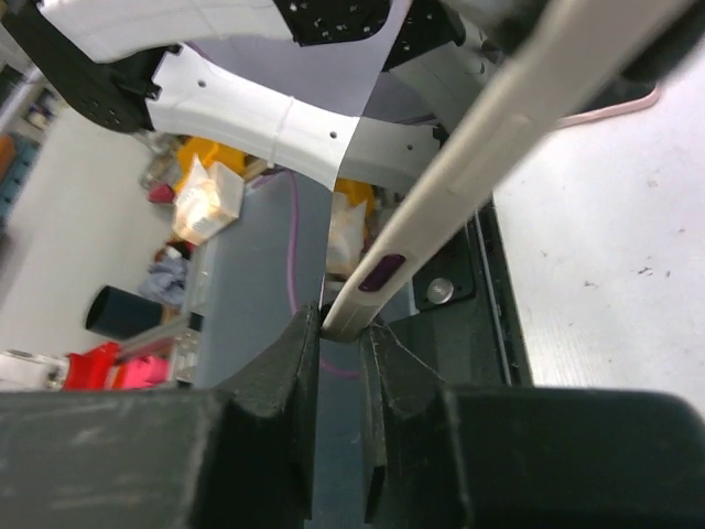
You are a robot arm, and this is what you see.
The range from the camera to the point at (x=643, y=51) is 5 centimetres.
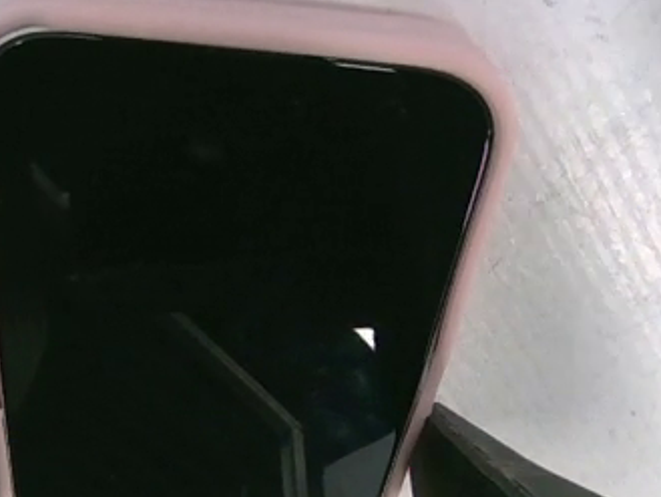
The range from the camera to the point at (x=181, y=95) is 11 centimetres.
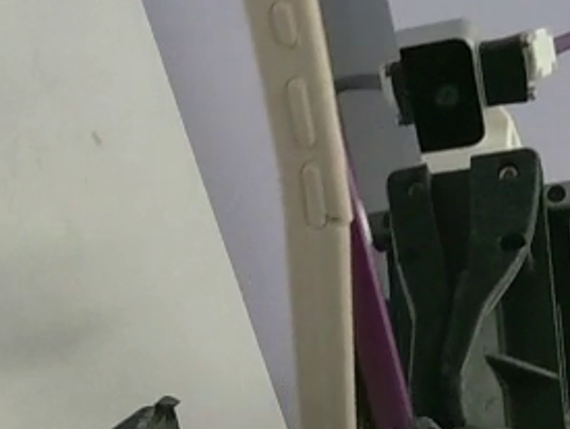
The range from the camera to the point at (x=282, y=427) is 81 centimetres.
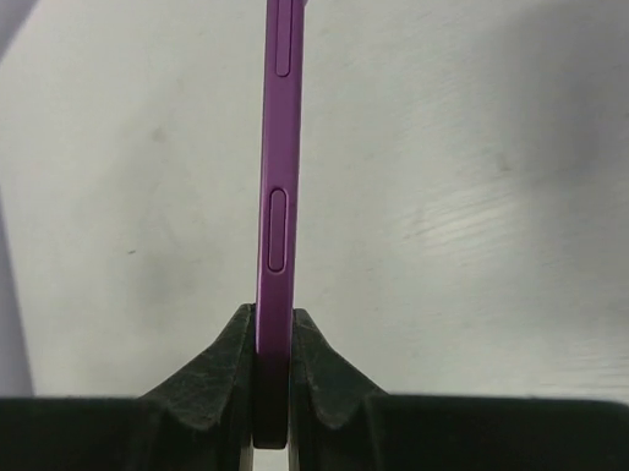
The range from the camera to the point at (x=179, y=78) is 42 centimetres.
